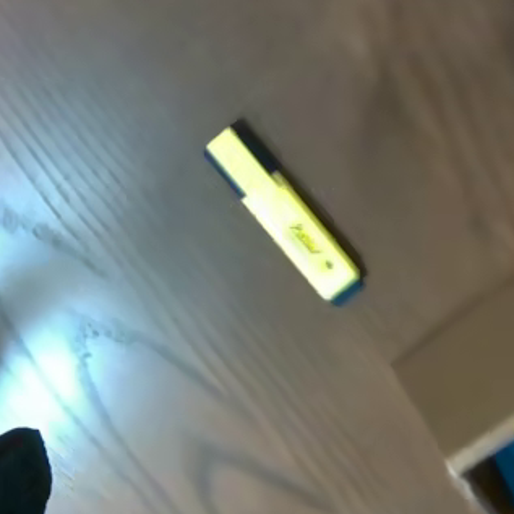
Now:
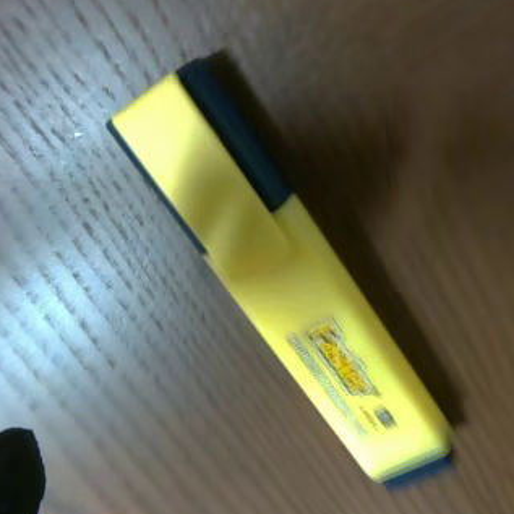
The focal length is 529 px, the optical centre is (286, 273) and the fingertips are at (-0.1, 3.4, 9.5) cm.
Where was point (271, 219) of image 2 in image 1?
[271, 180]
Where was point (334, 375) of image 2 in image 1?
[303, 244]
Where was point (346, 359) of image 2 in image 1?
[306, 237]
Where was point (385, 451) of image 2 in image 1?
[330, 282]
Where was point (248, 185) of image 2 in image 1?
[261, 167]
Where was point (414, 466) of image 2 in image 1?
[345, 288]
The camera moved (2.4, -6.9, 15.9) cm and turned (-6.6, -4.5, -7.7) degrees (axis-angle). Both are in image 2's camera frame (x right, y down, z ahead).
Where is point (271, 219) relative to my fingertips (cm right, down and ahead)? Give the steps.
Same point in image 1: (271, 180)
Lens distortion: small
Without the rotation = (271, 180) rotated by (6.6, 4.5, 7.7) degrees = (330, 117)
Disparity in y = 117 - 219 = -102 px
Pixels from centre = 117 - 273 = -156 px
Depth = (focal length · move down - pixels from centre · move ahead) / disparity = (529 · (-6.9) - (-156) · 15.9) / (-102) = (-3650.1 - (-2480.4)) / (-102) = -1169.7 / (-102) = 11.5 cm
Right of the camera = (x - centre x) · depth / focal length = (271 - 286) · 11.5 / 529 = -0.3 cm
Down from the camera = (y - centre y) · depth / focal length = (219 - 273) · 11.5 / 529 = -1.2 cm
From the fingertips = (right, down, depth) - fingertips = (-0.3, -1.2, 11.5) - (-0.1, 3.4, 9.5) = (-0.2, -4.6, 2.0) cm
Between the fingers? no
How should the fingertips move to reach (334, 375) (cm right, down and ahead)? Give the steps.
Same point in image 1: (303, 244)
Lens distortion: small
Without the rotation = (303, 244) rotated by (6.6, 4.5, 7.7) degrees = (353, 187)
Disparity in y = 187 - 375 = -188 px
Pixels from centre = 187 - 273 = -86 px
Depth = (focal length · move down - pixels from centre · move ahead) / disparity = (529 · (-6.9) - (-86) · 15.9) / (-188) = (-3650.1 - (-1367.4)) / (-188) = -2282.7 / (-188) = 12.1 cm
Right of the camera = (x - centre x) · depth / focal length = (334 - 286) · 12.1 / 529 = 1.1 cm
Down from the camera = (y - centre y) · depth / focal length = (375 - 273) · 12.1 / 529 = 2.3 cm
From the fingertips = (right, down, depth) - fingertips = (1.1, 2.3, 12.1) - (-0.1, 3.4, 9.5) = (1.2, -1.1, 2.6) cm
Between the fingers? no
